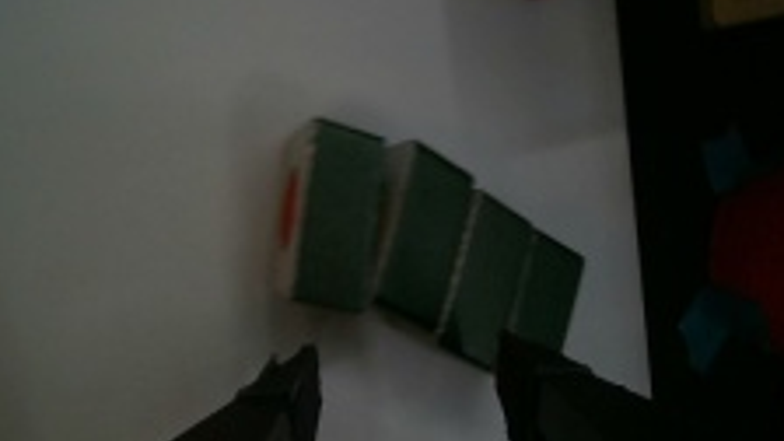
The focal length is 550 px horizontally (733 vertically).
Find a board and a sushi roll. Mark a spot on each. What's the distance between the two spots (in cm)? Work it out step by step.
Board: pixel (141, 64), depth: about 15.4 cm
Sushi roll: pixel (439, 246), depth: about 15.8 cm
Gap in the image plane: about 9.3 cm
Depth gap = 15.8 - 15.4 = 0.4 cm
Straight-line distance = sqrt(gap in the image plane^2 + depth gap^2) = sqrt(9.3^2 + 0.4^2) = 9.3 cm
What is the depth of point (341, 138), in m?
0.151
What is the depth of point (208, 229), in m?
0.162
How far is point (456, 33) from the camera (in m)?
0.179
